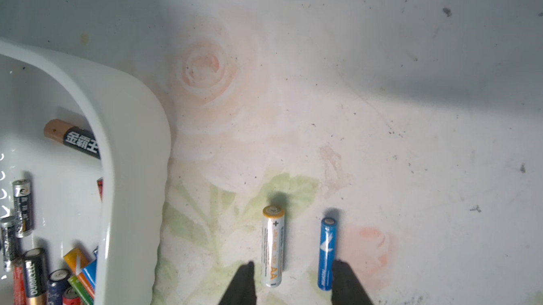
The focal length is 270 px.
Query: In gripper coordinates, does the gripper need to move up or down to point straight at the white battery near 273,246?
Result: down
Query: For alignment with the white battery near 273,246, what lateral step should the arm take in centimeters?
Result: 0.8 left
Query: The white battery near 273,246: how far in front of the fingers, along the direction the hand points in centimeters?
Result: 5.9
